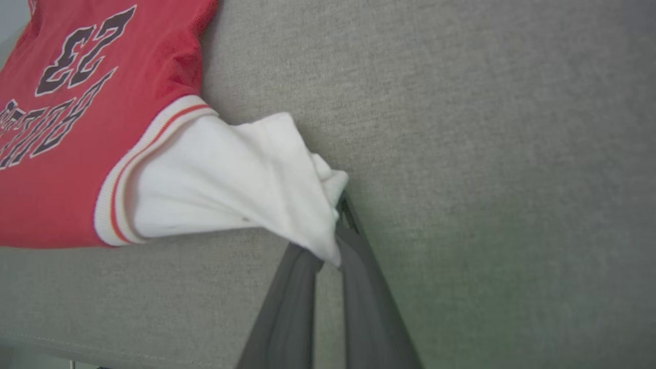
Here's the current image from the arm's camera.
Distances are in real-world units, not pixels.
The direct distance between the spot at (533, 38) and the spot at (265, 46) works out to 130mm.
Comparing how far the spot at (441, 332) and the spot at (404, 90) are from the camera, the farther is the spot at (404, 90).
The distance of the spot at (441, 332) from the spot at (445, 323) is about 4mm.
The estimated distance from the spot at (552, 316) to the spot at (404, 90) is 106mm.
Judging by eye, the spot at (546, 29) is 104mm from the camera.
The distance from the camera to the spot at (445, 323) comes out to 95mm.
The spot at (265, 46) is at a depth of 140mm.
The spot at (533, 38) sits 105mm from the camera.
